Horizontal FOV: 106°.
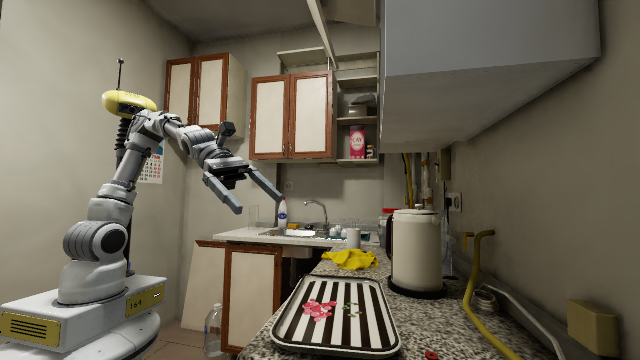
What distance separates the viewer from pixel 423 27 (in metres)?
0.433

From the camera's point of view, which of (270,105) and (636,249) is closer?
(636,249)

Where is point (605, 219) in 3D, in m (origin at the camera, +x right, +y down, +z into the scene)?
(0.429, 0.059, 0.365)

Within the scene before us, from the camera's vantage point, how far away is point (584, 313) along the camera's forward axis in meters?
0.365

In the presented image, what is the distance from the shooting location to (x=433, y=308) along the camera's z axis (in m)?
0.620

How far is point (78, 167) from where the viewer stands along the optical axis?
4.978 ft

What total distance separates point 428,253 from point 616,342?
0.365m

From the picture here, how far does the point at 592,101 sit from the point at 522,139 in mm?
193

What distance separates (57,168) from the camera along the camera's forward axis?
141.8 cm

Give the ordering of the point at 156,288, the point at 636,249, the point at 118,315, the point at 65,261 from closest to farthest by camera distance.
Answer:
the point at 636,249, the point at 118,315, the point at 156,288, the point at 65,261

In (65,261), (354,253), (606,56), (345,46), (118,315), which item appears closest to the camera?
(606,56)

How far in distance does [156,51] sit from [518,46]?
2531 mm

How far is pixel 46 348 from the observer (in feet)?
1.773

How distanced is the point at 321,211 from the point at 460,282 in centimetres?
140.4

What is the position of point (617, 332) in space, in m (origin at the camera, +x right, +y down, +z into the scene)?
(0.420, 0.215, 0.343)

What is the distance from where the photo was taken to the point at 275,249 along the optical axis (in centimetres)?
160.9

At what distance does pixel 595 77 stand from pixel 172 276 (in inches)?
108.76

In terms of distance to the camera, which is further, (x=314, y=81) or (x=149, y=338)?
(x=314, y=81)

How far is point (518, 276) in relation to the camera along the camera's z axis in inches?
23.15

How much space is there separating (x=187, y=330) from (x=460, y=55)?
2.629 m

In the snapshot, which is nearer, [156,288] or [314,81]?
[156,288]

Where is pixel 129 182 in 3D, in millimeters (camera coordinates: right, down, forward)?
(-556, 7, 709)

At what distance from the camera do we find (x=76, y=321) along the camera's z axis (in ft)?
1.814
